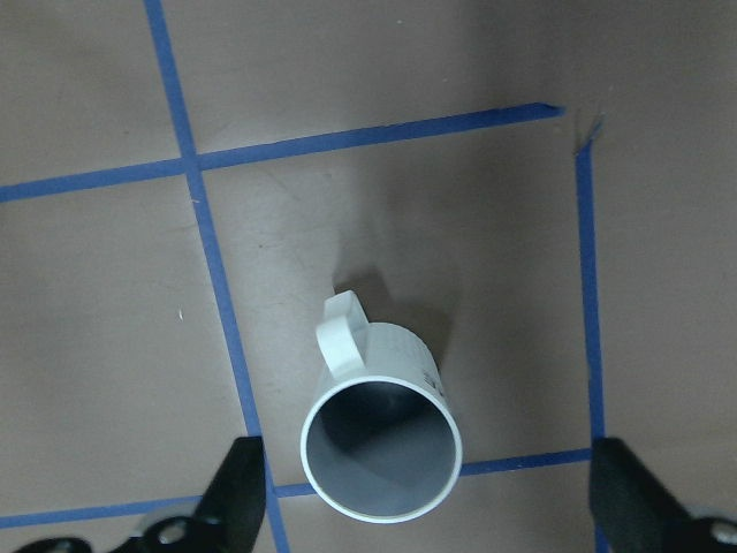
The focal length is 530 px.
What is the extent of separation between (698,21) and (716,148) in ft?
0.248

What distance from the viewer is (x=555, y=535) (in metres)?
0.400

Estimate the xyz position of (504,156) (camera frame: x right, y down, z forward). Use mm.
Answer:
(82, -76, 330)

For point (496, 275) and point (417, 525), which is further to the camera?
point (417, 525)

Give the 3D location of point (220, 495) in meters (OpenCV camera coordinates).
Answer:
(-0.033, 0.048, 0.117)

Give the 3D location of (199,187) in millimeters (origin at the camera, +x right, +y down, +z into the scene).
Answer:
(-108, -57, 336)

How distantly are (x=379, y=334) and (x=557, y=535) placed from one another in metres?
0.218

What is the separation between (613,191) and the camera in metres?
0.336

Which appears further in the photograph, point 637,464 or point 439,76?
point 439,76

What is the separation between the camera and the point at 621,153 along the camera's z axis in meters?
0.330

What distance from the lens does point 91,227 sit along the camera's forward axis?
342 millimetres

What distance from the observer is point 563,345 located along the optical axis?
0.362 metres

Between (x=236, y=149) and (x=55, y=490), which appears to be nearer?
(x=236, y=149)

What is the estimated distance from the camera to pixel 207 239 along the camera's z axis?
345 mm

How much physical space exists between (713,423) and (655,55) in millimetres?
253

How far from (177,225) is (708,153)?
1.101ft

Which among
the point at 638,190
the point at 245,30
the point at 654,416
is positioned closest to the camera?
the point at 245,30

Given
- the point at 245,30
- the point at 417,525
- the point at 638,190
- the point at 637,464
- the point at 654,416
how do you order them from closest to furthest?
the point at 637,464 → the point at 245,30 → the point at 638,190 → the point at 654,416 → the point at 417,525

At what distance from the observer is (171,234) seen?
13.52 inches

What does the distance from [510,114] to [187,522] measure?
11.36 inches

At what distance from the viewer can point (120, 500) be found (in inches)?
15.46

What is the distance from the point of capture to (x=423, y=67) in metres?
0.318

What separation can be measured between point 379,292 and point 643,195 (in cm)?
17.8
